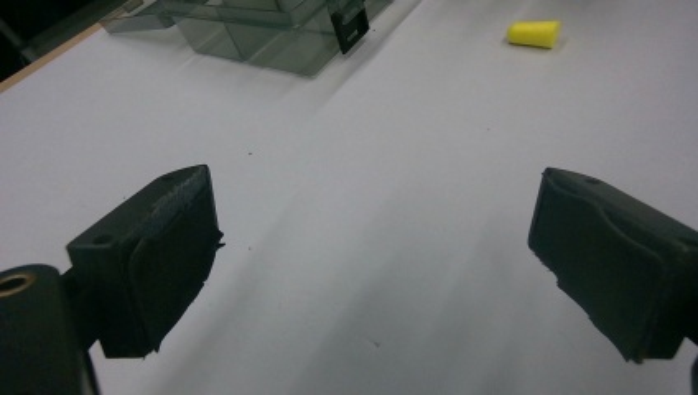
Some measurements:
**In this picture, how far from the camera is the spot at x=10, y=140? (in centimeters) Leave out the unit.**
26.0

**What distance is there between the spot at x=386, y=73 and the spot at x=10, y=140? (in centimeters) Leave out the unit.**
27.7

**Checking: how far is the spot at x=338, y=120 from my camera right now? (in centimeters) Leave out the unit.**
19.0

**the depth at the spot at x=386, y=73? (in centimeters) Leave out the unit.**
20.6

